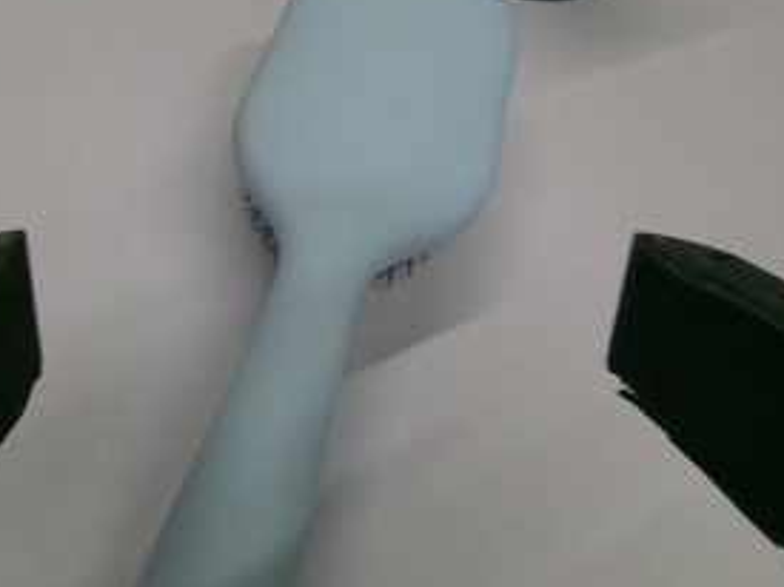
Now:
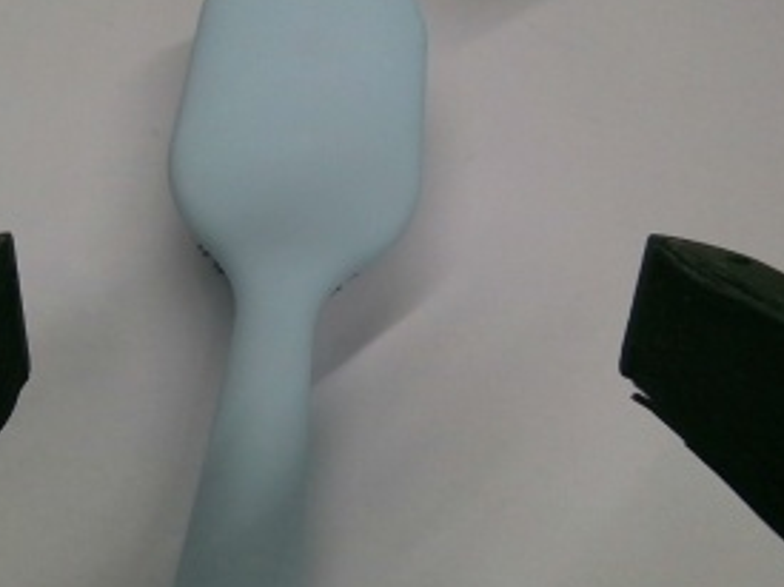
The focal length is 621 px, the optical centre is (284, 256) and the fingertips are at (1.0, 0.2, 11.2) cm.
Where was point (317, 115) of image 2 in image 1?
[394, 97]
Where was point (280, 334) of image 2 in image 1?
[322, 296]
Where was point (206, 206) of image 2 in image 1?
[267, 168]
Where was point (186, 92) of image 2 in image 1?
[262, 62]
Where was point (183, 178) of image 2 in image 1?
[247, 139]
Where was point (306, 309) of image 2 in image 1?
[353, 274]
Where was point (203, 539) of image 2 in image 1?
[199, 493]
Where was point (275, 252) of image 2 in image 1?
[329, 218]
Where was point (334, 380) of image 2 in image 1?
[373, 374]
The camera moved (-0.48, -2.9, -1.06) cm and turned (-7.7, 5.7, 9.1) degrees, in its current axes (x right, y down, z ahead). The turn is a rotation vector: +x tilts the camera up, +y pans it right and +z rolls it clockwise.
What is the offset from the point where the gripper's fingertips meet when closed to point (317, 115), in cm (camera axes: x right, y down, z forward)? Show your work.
Match in image 1: (394, 97)
Lens distortion: small
Corrected for the turn = (394, 97) rotated by (7.7, -5.7, -9.1) degrees = (301, -4)
Parallax in y = -4 - 115 = -119 px
Pixels from centre = -4 - 256 = -260 px
Depth = (focal length × move down - pixels from centre × move ahead) / parallax = (621 × (-2.9) - (-260) × (-1.06)) / (-119) = (-1800.9 - 275.6) / (-119) = -2076.5 / (-119) = 17.4 cm
Right of the camera = (x - centre x) × depth / focal length = (317 - 284) × 17.4 / 621 = 0.9 cm
Down from the camera = (y - centre y) × depth / focal length = (115 - 256) × 17.4 / 621 = -4.0 cm
From the fingertips = (right, down, depth) - fingertips = (0.9, -4.0, 17.4) - (1.0, 0.2, 11.2) = (-0.1, -4.2, 6.2) cm
Between the fingers? no
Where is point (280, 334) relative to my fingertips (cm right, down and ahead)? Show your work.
Match in image 1: (322, 296)
Lens distortion: small
Corrected for the turn = (322, 296) rotated by (7.7, -5.7, -9.1) degrees = (260, 211)
Parallax in y = 211 - 334 = -123 px
Pixels from centre = 211 - 256 = -45 px
Depth = (focal length × move down - pixels from centre × move ahead) / parallax = (621 × (-2.9) - (-45) × (-1.06)) / (-123) = (-1800.9 - 47.7) / (-123) = -1848.6 / (-123) = 15.0 cm
Right of the camera = (x - centre x) × depth / focal length = (280 - 284) × 15.0 / 621 = -0.1 cm
Down from the camera = (y - centre y) × depth / focal length = (334 - 256) × 15.0 / 621 = 1.9 cm
From the fingertips = (right, down, depth) - fingertips = (-0.1, 1.9, 15.0) - (1.0, 0.2, 11.2) = (-1.1, 1.7, 3.8) cm
Between the fingers? no
